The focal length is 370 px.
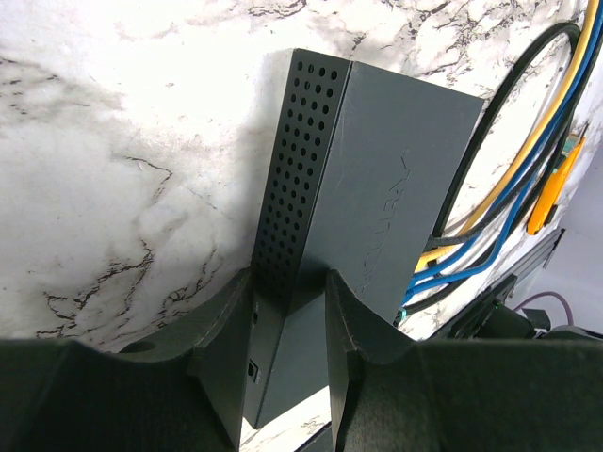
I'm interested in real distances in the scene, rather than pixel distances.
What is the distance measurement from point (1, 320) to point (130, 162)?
0.053m

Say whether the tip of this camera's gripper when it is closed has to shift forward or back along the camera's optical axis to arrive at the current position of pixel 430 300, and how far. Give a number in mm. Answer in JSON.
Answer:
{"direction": "forward", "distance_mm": 146}

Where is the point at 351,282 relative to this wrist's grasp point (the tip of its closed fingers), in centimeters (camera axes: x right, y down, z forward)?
(2.8, 0.4, 1.5)

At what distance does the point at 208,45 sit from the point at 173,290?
0.080 meters

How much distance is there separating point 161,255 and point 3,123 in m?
0.055

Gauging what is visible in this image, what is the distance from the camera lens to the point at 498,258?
44.9 cm

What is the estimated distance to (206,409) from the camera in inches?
2.68

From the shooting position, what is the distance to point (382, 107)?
0.122 meters

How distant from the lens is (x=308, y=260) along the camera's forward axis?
13.4 centimetres

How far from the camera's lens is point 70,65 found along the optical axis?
8.1 cm

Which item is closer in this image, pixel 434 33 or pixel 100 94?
pixel 100 94

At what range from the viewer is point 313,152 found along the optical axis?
118 mm

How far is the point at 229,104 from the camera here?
11.2cm

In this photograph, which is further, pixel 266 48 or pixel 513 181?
pixel 513 181

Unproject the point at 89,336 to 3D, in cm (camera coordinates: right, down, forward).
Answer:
(-6.8, 3.3, 11.6)

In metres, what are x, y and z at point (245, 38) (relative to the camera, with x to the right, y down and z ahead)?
(-0.017, -0.055, 0.105)

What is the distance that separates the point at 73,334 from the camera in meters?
0.111

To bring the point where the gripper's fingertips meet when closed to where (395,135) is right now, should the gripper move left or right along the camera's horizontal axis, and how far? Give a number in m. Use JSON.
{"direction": "right", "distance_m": 0.040}

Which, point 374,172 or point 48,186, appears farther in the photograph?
point 374,172

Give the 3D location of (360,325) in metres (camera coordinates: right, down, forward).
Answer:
(0.013, 0.023, 0.089)

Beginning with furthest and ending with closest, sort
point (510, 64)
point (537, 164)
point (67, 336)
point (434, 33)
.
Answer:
point (537, 164)
point (510, 64)
point (434, 33)
point (67, 336)

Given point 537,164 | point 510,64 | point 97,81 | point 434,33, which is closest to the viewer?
point 97,81

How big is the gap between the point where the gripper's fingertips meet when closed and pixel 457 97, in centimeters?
10.2

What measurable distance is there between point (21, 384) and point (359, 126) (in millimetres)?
107

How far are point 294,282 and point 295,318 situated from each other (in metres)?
0.019

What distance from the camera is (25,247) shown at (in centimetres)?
9.2

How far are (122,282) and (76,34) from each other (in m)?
0.069
